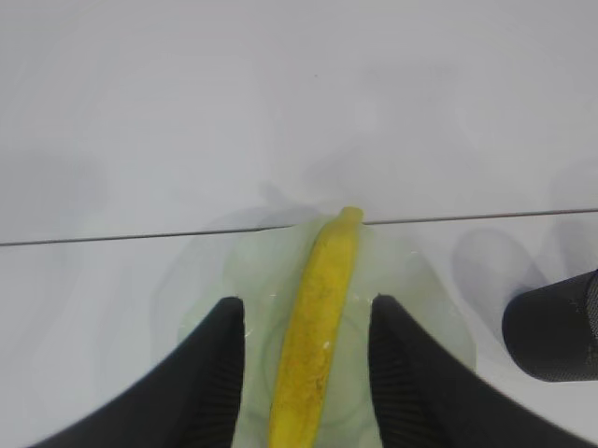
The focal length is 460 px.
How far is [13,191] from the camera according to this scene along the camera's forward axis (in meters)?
0.380

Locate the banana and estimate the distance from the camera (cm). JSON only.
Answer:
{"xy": [318, 345], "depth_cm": 34.5}

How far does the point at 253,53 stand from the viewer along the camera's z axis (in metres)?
0.472

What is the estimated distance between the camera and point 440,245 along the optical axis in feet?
1.412

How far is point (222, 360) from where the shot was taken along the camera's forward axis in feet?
0.306

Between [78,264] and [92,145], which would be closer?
[78,264]

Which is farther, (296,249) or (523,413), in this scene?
(296,249)

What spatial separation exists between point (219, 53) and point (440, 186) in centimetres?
25.8

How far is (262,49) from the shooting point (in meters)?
0.475

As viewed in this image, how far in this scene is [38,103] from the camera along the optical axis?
0.413m

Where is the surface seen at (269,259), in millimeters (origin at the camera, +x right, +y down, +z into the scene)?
(-24, 40, 358)

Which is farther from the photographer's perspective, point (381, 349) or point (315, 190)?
point (315, 190)

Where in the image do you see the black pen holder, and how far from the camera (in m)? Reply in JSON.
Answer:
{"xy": [556, 327], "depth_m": 0.346}

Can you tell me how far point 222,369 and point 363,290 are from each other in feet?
0.984

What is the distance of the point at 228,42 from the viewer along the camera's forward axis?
471 millimetres

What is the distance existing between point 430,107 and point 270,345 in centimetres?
29.4

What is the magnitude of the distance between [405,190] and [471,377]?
374 millimetres

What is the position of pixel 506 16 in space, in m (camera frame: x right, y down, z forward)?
(0.248, -0.230, 0.554)

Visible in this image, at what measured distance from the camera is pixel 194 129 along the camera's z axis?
1.410ft

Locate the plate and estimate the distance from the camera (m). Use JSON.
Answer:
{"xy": [411, 299], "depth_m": 0.382}
